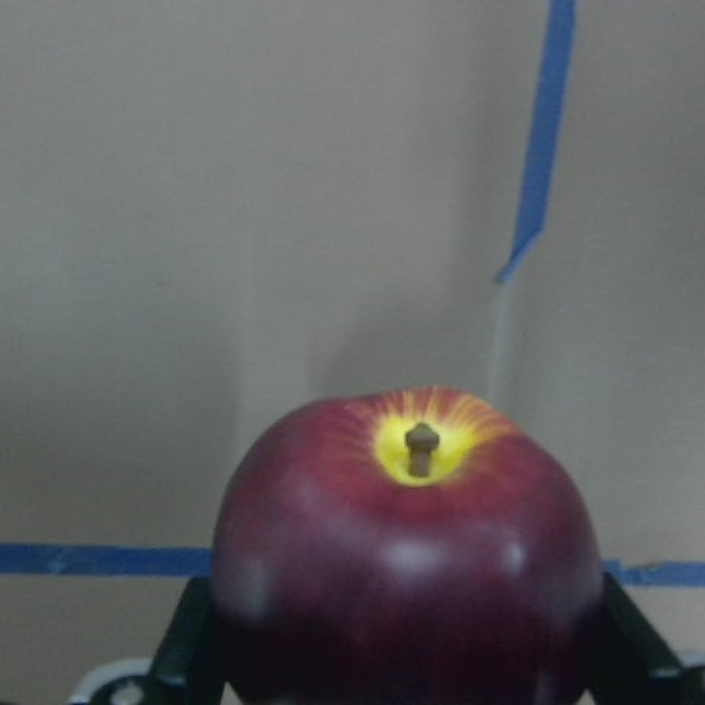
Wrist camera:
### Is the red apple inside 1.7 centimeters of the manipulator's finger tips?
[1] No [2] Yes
1

